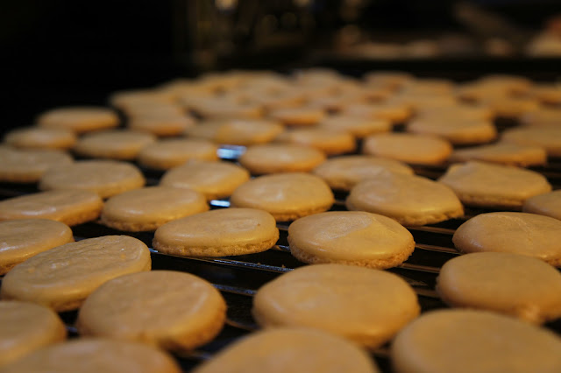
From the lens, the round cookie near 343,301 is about 19.2 centimetres away.
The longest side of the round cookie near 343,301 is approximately 4.4 centimetres.
